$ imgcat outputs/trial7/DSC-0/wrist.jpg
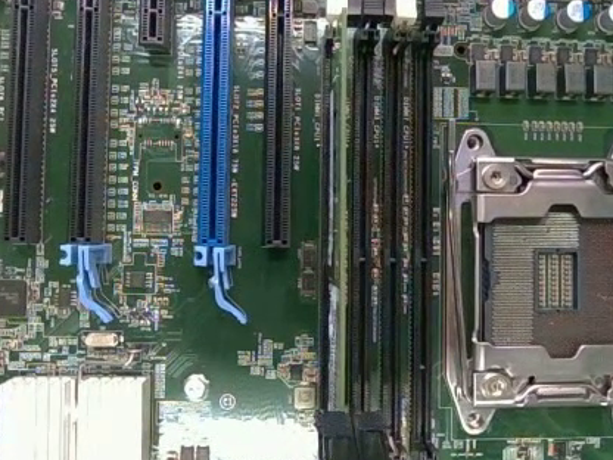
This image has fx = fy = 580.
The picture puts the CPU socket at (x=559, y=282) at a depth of 19.6 centimetres.
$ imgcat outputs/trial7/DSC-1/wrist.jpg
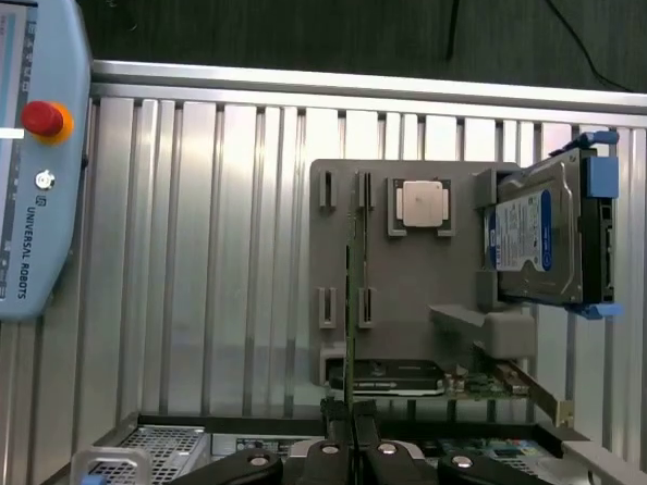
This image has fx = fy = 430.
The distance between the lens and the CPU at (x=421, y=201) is 40.3 centimetres.
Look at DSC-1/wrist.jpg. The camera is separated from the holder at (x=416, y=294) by 41.1 centimetres.
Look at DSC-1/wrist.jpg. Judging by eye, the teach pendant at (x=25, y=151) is 37.5 centimetres from the camera.
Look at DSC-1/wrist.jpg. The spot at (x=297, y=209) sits 41.9 centimetres from the camera.
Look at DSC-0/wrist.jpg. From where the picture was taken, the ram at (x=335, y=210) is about 19.2 centimetres away.
